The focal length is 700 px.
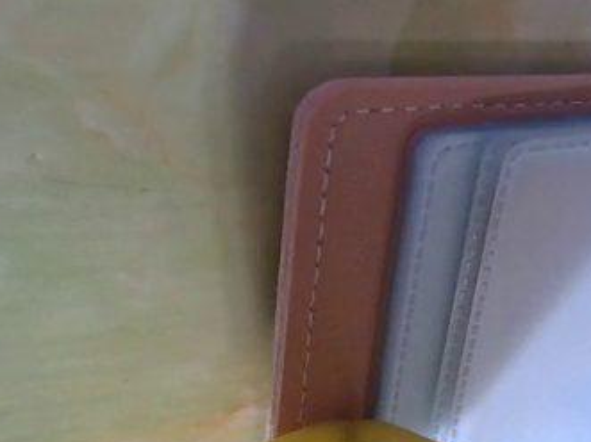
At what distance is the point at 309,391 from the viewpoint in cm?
8.7

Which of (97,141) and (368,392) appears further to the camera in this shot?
(368,392)

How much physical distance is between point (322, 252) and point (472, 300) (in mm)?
22

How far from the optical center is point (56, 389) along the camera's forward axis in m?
0.079

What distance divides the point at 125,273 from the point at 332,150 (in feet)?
0.084

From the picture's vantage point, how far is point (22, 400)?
0.256 ft

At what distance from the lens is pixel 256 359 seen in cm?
8.9

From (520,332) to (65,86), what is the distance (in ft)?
0.214

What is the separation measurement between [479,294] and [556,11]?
0.037m

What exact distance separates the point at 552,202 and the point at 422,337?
0.93 inches

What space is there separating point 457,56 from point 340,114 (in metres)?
0.018

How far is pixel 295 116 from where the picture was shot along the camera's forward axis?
7.4 centimetres

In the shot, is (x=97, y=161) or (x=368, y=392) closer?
(x=97, y=161)

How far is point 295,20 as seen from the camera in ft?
0.232

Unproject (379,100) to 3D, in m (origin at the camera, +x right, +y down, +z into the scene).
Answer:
(0.009, -0.013, 0.074)

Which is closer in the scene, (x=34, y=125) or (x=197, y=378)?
(x=34, y=125)

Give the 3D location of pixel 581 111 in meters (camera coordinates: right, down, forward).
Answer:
(0.036, -0.014, 0.087)

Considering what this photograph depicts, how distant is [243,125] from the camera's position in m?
0.074

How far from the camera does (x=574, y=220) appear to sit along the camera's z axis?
0.290ft

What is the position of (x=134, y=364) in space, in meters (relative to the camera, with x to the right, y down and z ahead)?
(-0.018, 0.016, 0.082)

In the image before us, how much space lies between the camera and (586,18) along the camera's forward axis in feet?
0.282
